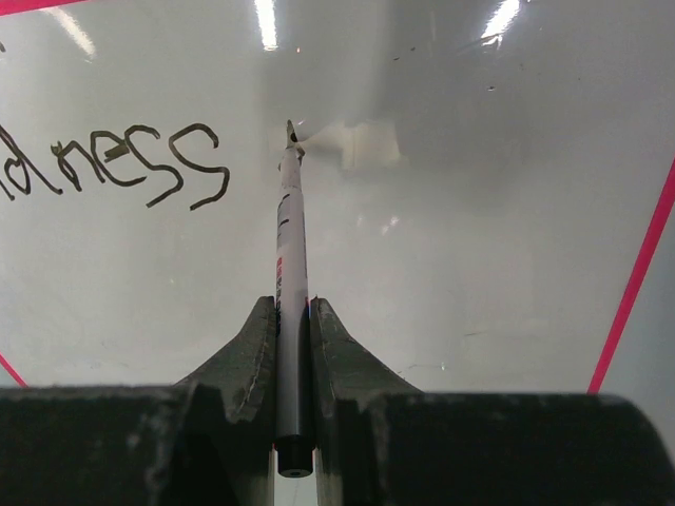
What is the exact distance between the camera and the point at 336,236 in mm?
227

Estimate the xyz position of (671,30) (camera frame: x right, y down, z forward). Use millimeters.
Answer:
(112, -76, 163)

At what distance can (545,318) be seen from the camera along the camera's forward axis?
25.0 centimetres

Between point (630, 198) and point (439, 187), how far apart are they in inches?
3.13

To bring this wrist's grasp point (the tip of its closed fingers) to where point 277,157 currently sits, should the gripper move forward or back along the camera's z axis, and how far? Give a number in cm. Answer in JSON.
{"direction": "forward", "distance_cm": 5.4}

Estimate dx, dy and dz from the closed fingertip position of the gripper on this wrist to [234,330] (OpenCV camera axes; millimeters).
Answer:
(-50, 30, 128)

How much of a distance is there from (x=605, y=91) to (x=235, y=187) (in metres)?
0.155

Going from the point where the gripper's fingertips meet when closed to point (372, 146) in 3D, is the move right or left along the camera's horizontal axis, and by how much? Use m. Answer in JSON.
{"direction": "right", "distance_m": 0.028}

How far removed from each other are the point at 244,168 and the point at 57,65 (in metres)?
0.090

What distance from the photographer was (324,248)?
0.232 meters

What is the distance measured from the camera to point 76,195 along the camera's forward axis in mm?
223

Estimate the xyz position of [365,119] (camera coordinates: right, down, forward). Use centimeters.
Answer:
(1.1, -5.5, 18.9)

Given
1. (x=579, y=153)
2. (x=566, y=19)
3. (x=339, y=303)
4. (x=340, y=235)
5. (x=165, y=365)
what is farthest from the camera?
(x=165, y=365)

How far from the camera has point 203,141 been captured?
20.0cm

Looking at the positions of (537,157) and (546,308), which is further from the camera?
(546,308)

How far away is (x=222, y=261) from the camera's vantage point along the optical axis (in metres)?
0.243

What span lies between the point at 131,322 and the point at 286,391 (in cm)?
21.3

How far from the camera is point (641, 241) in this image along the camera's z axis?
216mm

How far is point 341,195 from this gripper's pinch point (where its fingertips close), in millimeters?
79

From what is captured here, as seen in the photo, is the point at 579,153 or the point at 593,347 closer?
the point at 579,153

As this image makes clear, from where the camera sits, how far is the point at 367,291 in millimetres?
248

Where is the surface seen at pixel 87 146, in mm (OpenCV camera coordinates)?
(-119, -51, 205)

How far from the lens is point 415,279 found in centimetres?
24.1

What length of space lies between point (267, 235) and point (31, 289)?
0.546ft

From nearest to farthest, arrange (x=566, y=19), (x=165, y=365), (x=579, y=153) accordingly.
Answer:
(x=566, y=19) → (x=579, y=153) → (x=165, y=365)

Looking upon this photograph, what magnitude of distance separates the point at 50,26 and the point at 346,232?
155mm

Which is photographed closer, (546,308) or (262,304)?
(262,304)
